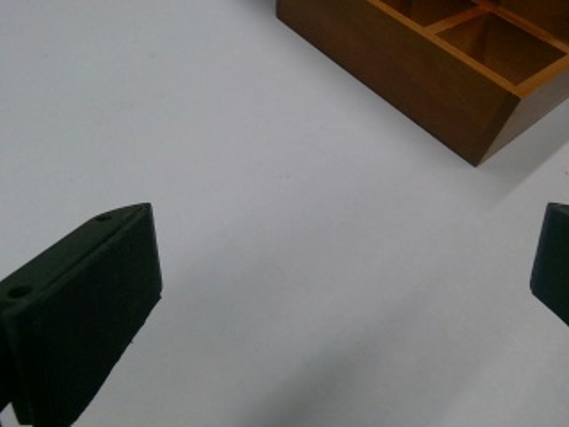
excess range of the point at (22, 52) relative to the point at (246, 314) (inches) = 3.8
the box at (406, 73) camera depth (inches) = 8.9
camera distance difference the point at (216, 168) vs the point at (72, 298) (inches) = 5.6
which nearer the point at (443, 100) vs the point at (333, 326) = point at (333, 326)
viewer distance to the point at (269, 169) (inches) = 8.2
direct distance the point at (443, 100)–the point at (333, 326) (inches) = 5.6
